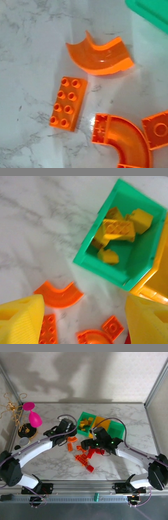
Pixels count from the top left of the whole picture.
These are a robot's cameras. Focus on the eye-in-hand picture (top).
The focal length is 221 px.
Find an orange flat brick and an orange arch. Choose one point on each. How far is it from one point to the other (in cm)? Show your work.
Orange flat brick: at (67, 103), depth ≈ 26.1 cm
Orange arch: at (101, 54), depth ≈ 25.4 cm
Difference across the image ≈ 6.8 cm
Depth difference = 26.1 − 25.4 = 0.7 cm
Straight-line distance = √(difference across the image² + depth difference²) = √(6.8² + 0.7²) = 6.8 cm
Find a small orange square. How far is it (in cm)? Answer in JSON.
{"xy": [162, 129], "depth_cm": 21.2}
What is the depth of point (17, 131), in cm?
29.4
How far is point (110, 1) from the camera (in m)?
0.282
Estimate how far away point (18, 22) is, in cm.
34.1
